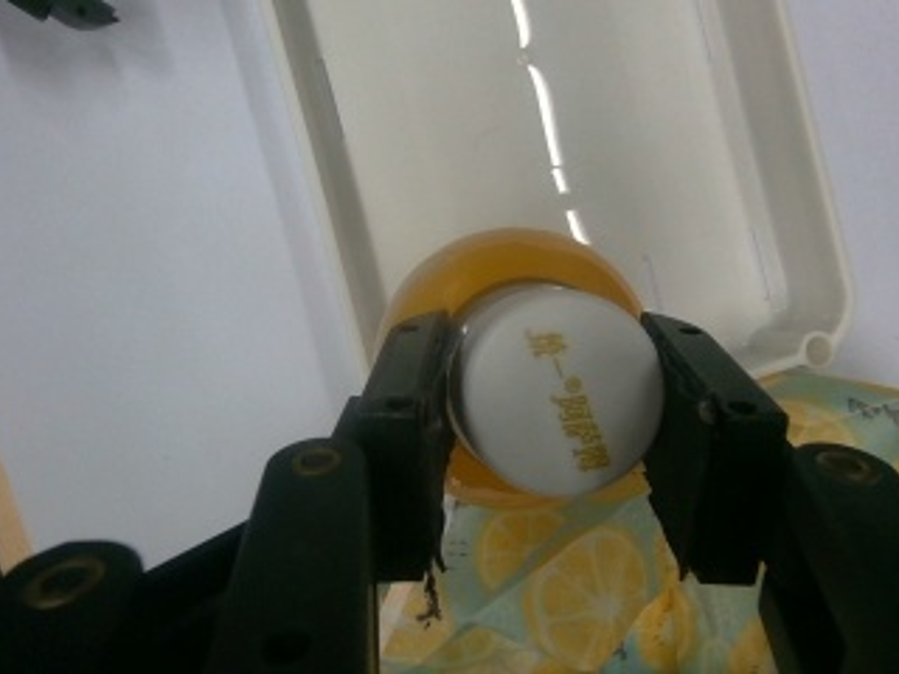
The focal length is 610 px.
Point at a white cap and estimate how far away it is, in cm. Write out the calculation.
Location: (554, 372)
Edges: (454, 372), (658, 412)
Size in the image = √((658 − 454)² + (412 − 372)²) = 208 px
Actual size ≈ 3.1 cm
Depth = focal length × actual size / size in the image = 610 × 3.1 / 208 = 9.1 cm
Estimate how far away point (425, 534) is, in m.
0.079
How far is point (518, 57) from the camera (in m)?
0.267
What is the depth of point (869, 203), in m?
0.299
